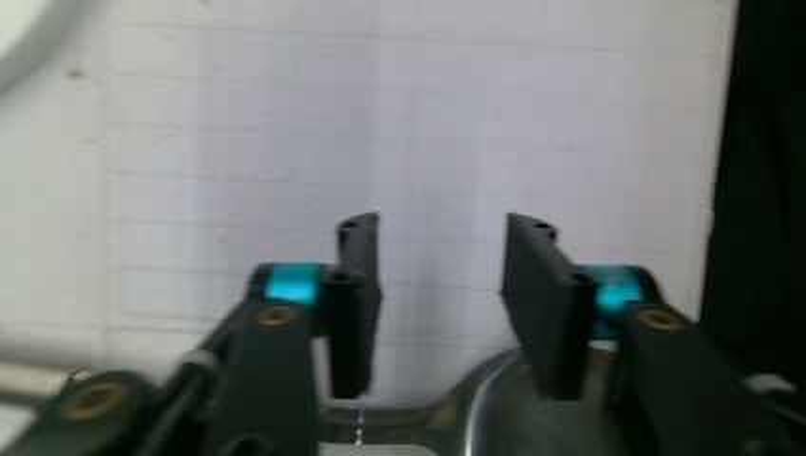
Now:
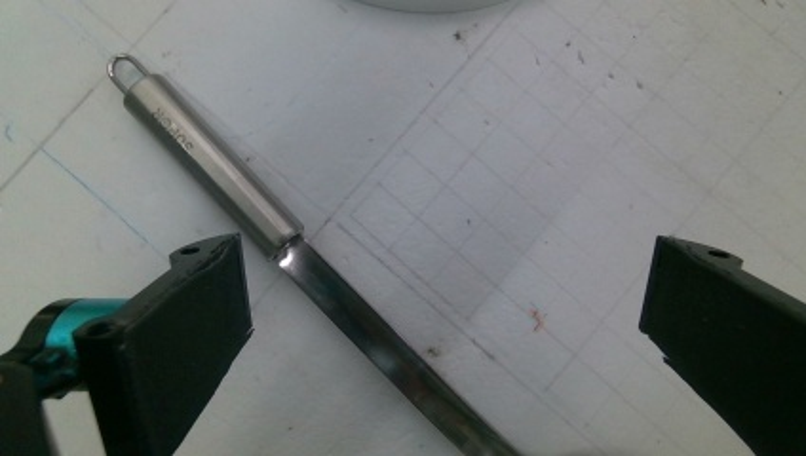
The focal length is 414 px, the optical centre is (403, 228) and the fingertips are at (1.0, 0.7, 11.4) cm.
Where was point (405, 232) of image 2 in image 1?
[177, 290]
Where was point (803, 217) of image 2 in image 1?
out of view
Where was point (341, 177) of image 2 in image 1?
[84, 287]
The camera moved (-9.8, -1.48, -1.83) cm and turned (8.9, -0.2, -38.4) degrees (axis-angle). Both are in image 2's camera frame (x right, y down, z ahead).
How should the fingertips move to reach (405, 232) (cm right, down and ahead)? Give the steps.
Same point in image 1: (177, 290)
Lens distortion: small
Corrected for the turn = (177, 290) rotated by (-8.9, 0.2, 38.4) degrees = (167, 196)
Parallax in x = 167 - 405 = -238 px
Pixels from centre = 167 - 403 = -236 px
Depth = (focal length * move right - pixels from centre * move ahead) / parallax = (414 * (-9.8) - (-236) * (-1.83)) / (-238) = (-4057.2 - 431.88) / (-238) = -4489.08 / (-238) = 18.9 cm
Right of the camera = (x - centre x) * depth / focal length = (405 - 403) * 18.9 / 414 = 0.1 cm
Down from the camera = (y - centre y) * depth / focal length = (232 - 228) * 18.9 / 414 = 0.2 cm
Offset = (right, down, depth) - fingertips = (0.1, 0.2, 18.9) - (1.0, 0.7, 11.4) = (-0.9, -0.5, 7.5) cm
Would closing now pinch that exact spot? no
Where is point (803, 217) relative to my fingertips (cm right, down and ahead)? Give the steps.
Same point in image 1: out of view, so can't triangulate
Estimated depth: about 18.8 cm
Right of the camera = (x - centre x) * depth / focal length = (803 - 403) * 18.8 / 414 = 18.2 cm
Down from the camera = (y - centre y) * depth / focal length = (217 - 228) * 18.8 / 414 = -0.5 cm
Offset = (right, down, depth) - fingertips = (18.2, -0.5, 18.8) - (1.0, 0.7, 11.4) = (17.2, -1.2, 7.4) cm
Would closing now pinch that exact spot? no
